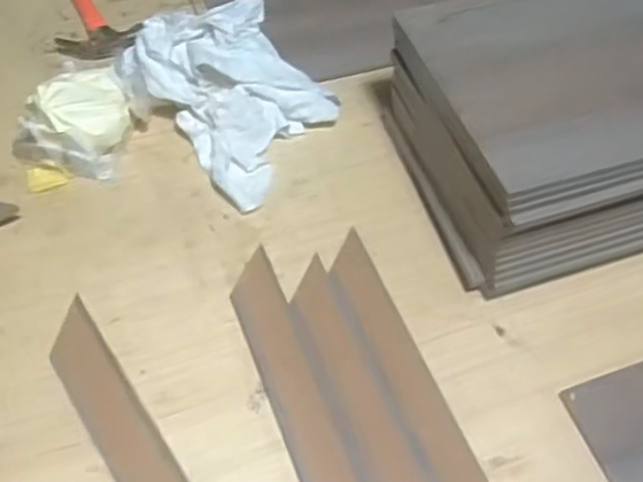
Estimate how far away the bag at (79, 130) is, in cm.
79.0
